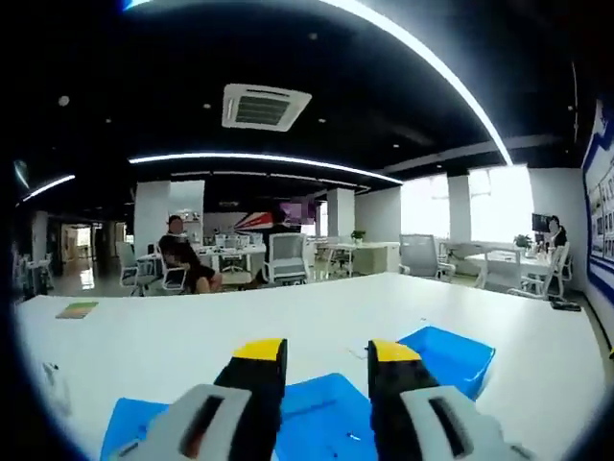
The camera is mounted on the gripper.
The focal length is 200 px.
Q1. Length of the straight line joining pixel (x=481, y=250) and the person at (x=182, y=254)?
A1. 17.6 feet

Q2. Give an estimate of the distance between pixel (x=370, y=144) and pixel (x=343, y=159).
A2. 2.7 feet

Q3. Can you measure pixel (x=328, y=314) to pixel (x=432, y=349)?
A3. 1.1 feet

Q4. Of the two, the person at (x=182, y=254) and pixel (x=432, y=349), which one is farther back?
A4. the person at (x=182, y=254)

